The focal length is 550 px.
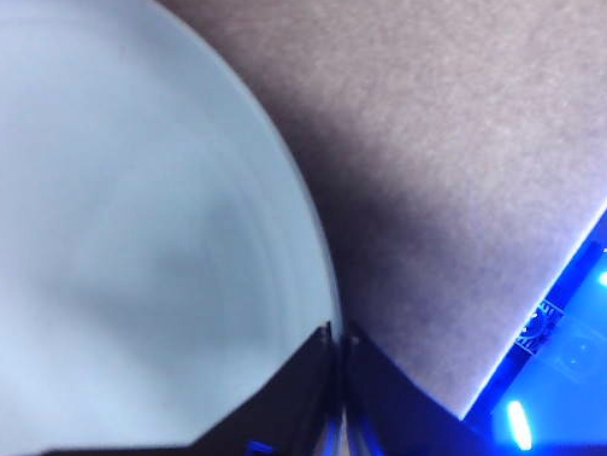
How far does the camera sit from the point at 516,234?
0.16 metres

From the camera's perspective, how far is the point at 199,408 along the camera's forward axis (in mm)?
168

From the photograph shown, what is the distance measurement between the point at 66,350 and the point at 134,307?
0.094 feet

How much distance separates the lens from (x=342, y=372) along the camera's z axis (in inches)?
4.55

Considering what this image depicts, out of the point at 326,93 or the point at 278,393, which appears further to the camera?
the point at 326,93

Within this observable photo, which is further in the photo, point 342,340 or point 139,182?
point 139,182

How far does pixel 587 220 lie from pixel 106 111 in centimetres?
14.5

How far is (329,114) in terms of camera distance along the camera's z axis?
0.547ft

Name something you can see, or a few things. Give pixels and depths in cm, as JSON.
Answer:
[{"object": "blue plate", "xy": [115, 217], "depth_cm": 17.6}]

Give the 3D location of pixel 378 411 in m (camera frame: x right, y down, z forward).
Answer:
(0.012, 0.030, 0.088)

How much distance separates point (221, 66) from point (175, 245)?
0.183 ft

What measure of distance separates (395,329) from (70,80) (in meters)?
0.12

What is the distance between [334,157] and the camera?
0.17m

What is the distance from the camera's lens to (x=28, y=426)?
0.19 m

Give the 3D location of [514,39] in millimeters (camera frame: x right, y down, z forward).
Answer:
(61, -55, 156)

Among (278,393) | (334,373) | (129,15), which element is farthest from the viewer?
(129,15)

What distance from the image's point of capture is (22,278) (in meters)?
0.18

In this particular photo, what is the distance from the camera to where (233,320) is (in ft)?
0.54
